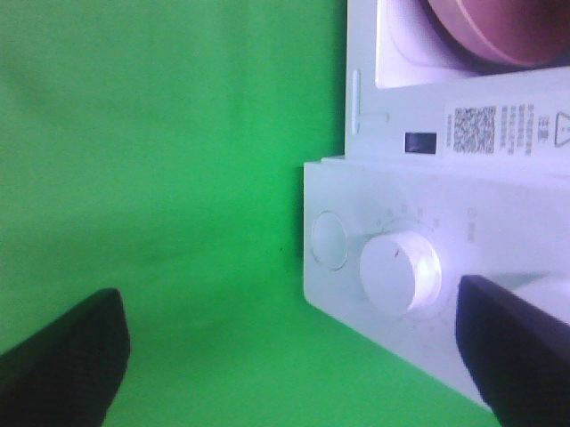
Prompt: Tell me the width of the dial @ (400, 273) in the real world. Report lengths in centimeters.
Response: 3.7 cm

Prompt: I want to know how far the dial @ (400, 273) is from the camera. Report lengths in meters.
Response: 0.196 m

